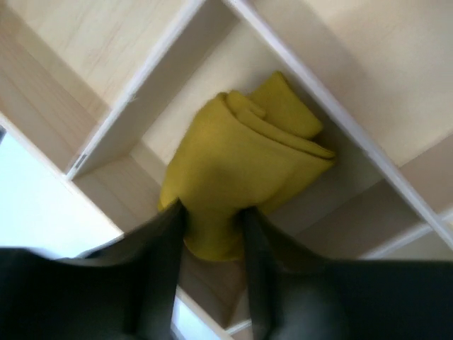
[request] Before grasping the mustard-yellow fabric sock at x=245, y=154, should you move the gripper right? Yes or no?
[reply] yes
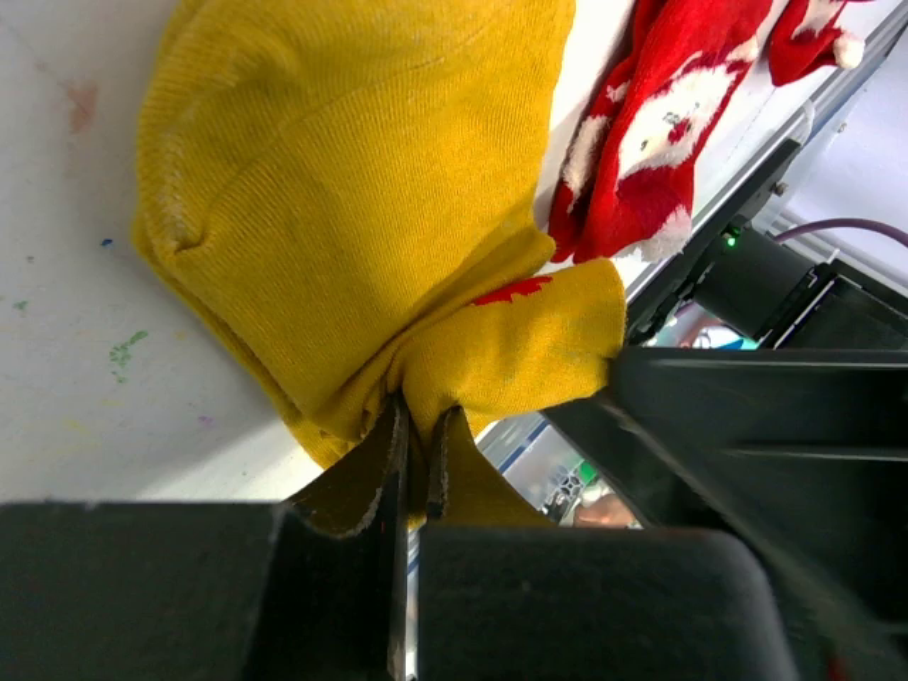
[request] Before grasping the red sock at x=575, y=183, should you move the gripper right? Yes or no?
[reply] yes
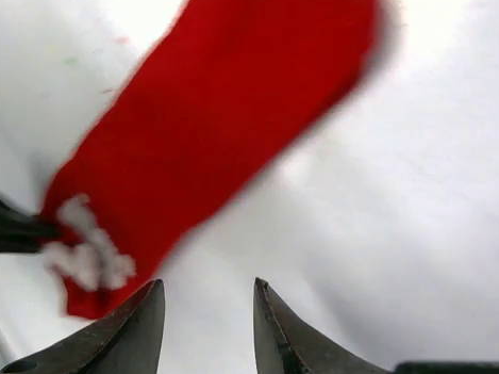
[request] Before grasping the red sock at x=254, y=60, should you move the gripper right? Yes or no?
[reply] yes
